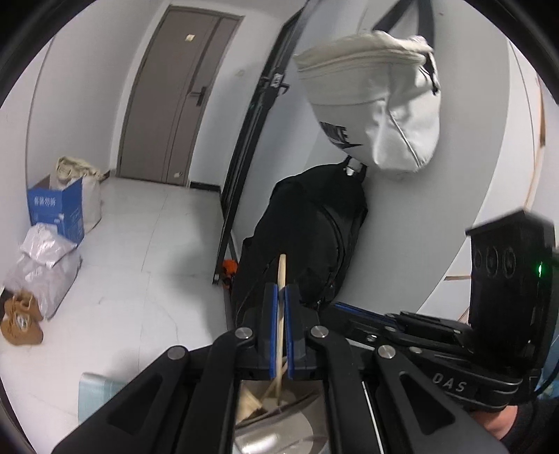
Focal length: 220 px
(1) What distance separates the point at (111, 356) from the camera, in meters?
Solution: 0.50 meters
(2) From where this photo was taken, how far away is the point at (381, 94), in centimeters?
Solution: 20 centimeters
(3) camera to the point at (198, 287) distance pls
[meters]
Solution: 0.99 meters
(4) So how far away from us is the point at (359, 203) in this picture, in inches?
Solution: 15 inches
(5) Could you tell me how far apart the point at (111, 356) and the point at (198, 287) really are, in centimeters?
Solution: 56 centimeters
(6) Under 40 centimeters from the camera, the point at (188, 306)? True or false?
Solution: False
